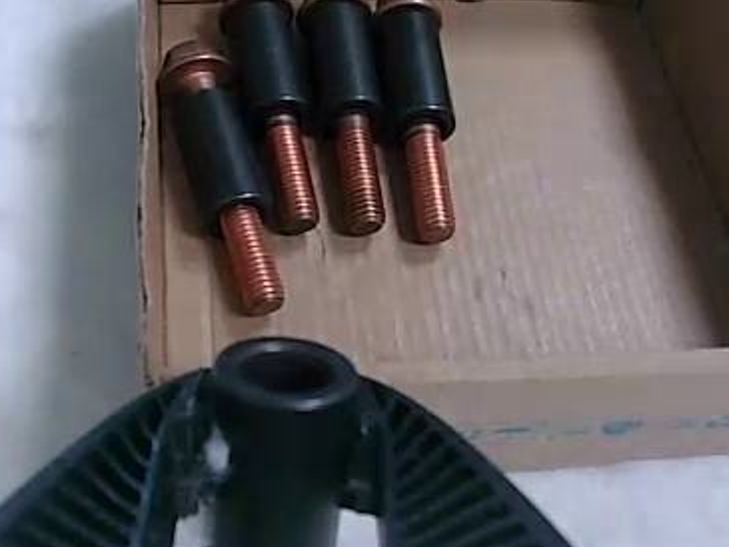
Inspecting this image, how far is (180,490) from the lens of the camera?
0.12 metres

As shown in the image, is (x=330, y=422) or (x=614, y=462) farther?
(x=614, y=462)

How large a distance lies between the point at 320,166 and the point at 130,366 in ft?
0.23

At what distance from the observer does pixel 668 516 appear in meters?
0.20

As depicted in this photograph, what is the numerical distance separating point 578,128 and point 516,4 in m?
0.05

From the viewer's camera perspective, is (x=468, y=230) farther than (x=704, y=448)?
Yes

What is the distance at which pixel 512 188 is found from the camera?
0.24m

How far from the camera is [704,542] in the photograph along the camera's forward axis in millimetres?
197

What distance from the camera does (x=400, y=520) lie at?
0.10 metres

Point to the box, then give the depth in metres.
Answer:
(616, 424), 0.181 metres

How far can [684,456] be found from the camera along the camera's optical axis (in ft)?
0.67

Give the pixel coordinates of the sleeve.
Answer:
[272, 526]

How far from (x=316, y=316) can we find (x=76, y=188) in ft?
0.23

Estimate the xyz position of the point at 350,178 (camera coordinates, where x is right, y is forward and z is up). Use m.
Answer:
(-0.003, 0.223, 0.024)

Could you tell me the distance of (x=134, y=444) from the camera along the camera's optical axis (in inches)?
4.40

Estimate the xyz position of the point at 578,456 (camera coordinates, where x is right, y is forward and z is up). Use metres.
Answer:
(0.045, 0.195, -0.039)

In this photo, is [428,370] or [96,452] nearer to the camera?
[96,452]

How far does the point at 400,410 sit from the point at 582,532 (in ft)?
0.29

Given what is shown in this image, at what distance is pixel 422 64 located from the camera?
23.4 centimetres
